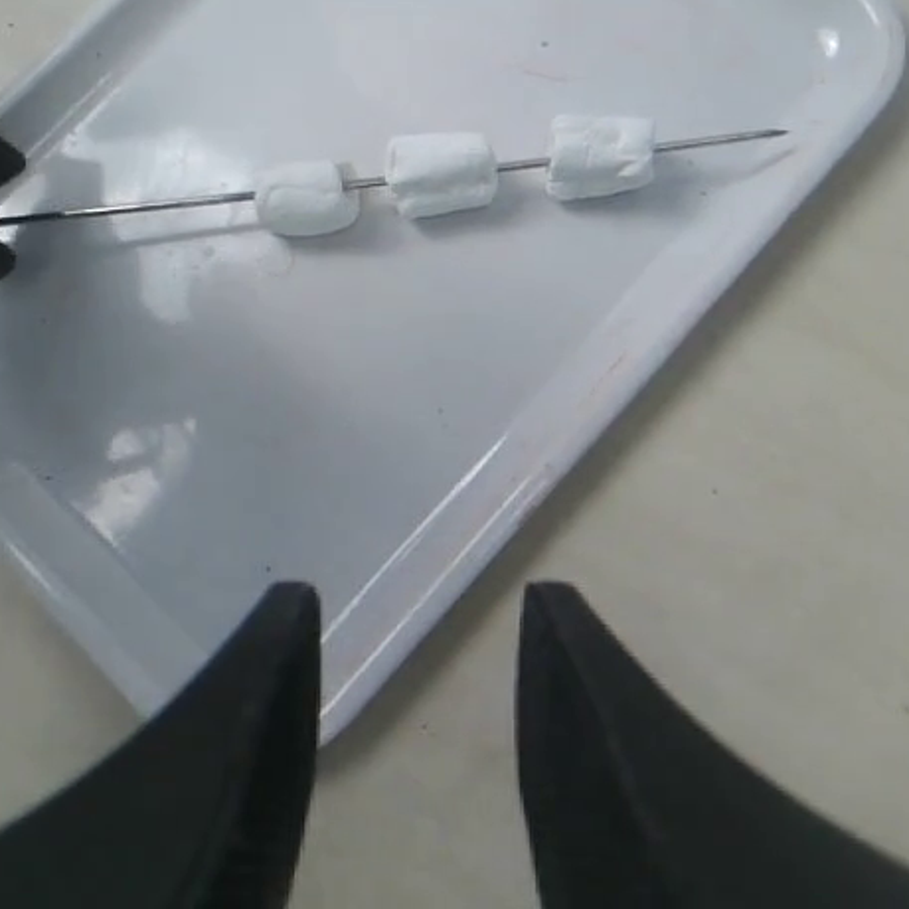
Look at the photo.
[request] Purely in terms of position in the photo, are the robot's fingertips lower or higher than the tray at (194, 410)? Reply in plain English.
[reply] In the photo, the robot's fingertips appear lower than the tray at (194, 410).
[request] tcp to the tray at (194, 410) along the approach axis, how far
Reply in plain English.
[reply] The remaining forward travel before the fingers are even with the tray is 137mm.
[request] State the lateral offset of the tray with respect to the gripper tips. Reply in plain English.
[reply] Lining my fingers up with the tray takes a sideways move of 59mm left.
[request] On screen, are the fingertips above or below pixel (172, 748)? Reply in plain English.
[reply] The fingertips appear above pixel (172, 748) in the image.
